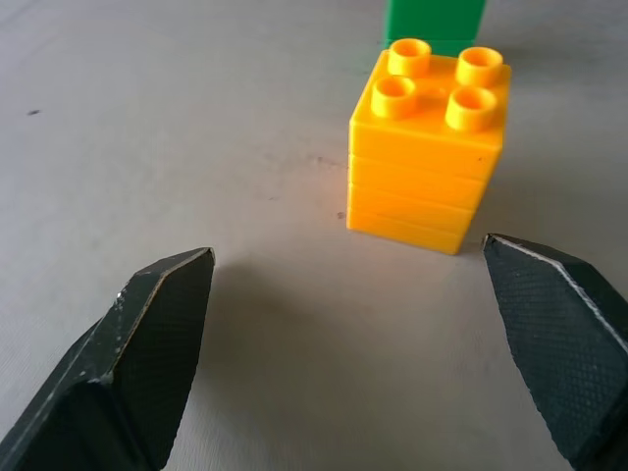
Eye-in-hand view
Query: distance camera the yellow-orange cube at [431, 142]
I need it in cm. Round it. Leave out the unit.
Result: 8
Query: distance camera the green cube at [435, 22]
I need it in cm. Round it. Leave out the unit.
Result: 14
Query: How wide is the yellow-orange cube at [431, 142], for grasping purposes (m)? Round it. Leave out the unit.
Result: 0.03
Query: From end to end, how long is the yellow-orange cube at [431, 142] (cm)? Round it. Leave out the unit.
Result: 5
